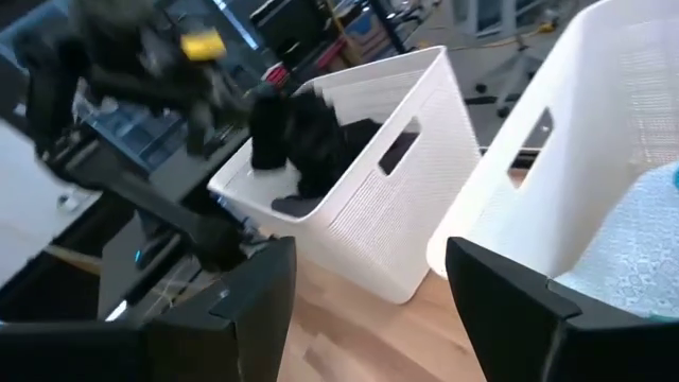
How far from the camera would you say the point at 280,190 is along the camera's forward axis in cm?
72.0

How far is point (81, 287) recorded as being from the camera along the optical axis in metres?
2.865

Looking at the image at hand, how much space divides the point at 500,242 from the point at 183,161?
125.9 centimetres

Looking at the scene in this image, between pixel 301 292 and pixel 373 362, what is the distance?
0.218 metres

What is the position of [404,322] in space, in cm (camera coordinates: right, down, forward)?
(8.1, 17.2, 46.1)

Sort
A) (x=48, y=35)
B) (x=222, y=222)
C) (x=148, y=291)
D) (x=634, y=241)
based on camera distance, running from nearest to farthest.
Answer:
1. (x=634, y=241)
2. (x=48, y=35)
3. (x=222, y=222)
4. (x=148, y=291)

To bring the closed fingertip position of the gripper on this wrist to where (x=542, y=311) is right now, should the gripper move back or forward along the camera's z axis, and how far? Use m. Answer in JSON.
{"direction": "back", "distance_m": 0.045}

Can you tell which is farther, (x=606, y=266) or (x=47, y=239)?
(x=47, y=239)

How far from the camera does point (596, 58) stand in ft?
1.049

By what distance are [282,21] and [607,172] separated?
2.585 metres

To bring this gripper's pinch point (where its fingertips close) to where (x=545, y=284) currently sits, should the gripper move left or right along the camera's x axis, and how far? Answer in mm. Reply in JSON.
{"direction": "right", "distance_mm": 33}

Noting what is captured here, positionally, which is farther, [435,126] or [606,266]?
[435,126]

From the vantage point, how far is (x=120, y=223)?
10.052 ft

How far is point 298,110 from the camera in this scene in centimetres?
47.8

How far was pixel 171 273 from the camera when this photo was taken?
3.372ft

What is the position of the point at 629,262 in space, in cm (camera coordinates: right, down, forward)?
(18.2, 4.5, 21.9)

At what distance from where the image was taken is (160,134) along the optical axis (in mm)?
3369

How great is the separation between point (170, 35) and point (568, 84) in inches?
15.83

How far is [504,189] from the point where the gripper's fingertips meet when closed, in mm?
197

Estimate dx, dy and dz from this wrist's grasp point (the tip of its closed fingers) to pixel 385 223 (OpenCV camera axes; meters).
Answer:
(0.039, 0.018, 0.306)

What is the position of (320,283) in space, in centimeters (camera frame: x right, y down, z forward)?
(-4.2, 16.1, 61.3)

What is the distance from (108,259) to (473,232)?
56.78 inches

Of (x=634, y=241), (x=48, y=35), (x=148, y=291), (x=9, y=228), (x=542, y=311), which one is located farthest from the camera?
(x=9, y=228)

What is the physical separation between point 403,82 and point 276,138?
0.217m

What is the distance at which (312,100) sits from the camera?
1.599ft

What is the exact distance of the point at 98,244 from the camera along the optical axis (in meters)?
2.960

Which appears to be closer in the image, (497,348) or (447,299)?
(497,348)
